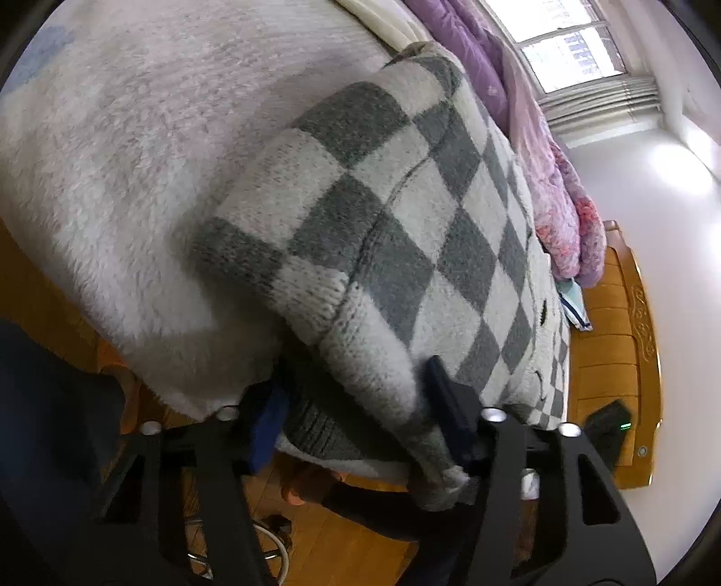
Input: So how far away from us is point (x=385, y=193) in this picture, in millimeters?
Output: I'd estimate 99 millimeters.
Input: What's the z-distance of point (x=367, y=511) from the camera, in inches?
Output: That's 16.2 inches.
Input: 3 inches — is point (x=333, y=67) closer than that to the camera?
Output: no
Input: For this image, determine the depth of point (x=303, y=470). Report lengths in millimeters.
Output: It's roughly 585 millimeters from the lens.
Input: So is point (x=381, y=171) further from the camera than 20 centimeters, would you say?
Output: no
